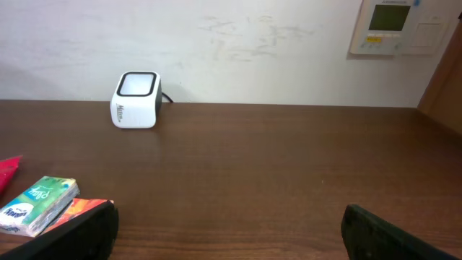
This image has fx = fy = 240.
[request] In the camera image, which side of the green packet seen at [31, 211], right or left, is the one nearer the gripper?
A) right B) left
[reply] A)
[request] Moving sideways, through which edge could the crinkled red packet seen at [13, 163] leave the frame only after the longer trip: right or left?
A) right B) left
[reply] A)
[request] With pixel columns counted from the left edge, is the crinkled red packet seen at [13, 163]'s column minus the centre column negative or positive?
A) negative B) positive
[reply] A)
